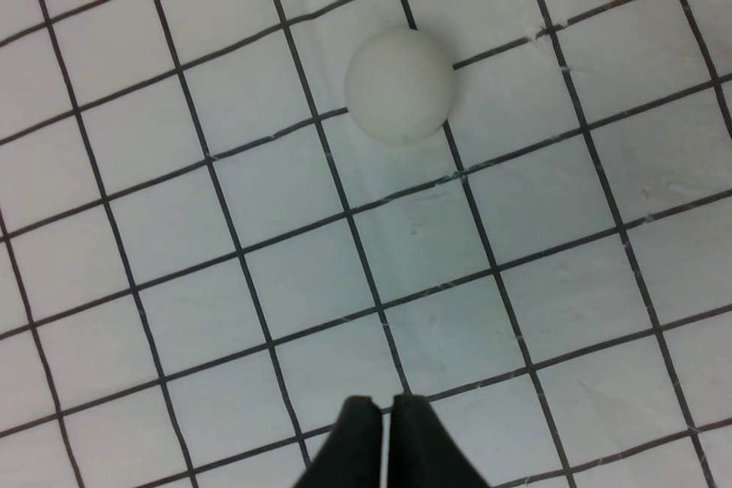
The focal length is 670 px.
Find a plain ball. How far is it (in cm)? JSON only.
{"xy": [401, 81], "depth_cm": 24.2}
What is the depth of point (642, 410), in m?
0.25
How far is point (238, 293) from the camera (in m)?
0.27
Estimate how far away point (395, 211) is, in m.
0.26
